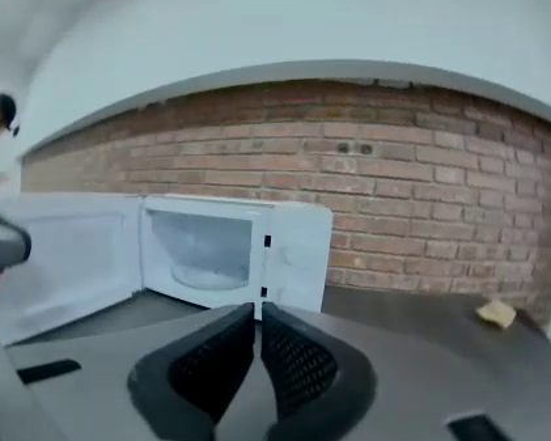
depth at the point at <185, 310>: 0.394 metres
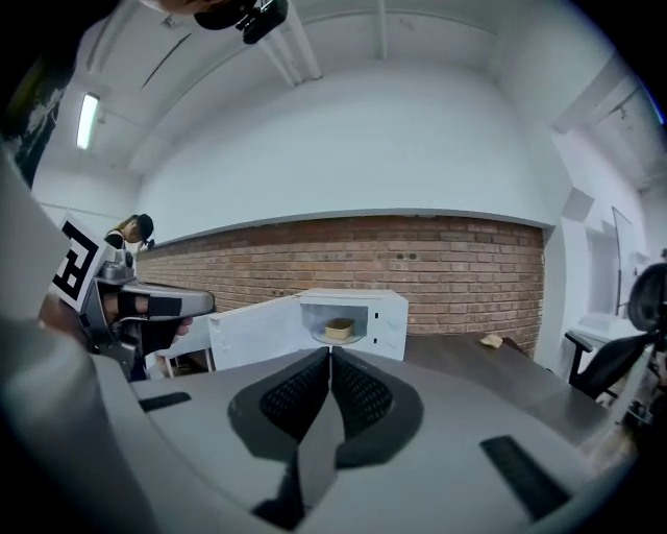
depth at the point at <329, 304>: 0.584 metres
